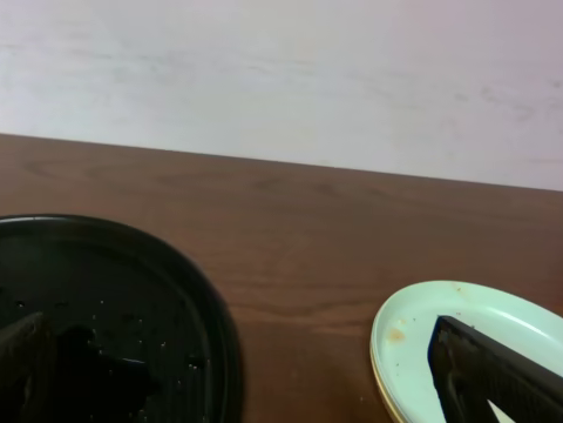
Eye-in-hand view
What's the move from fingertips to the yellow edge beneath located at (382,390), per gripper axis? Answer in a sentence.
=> In the tool frame, the yellow edge beneath located at (382,390) is offset from the fingertips by 9.6 centimetres to the right, 14.3 centimetres down and 10.8 centimetres forward.
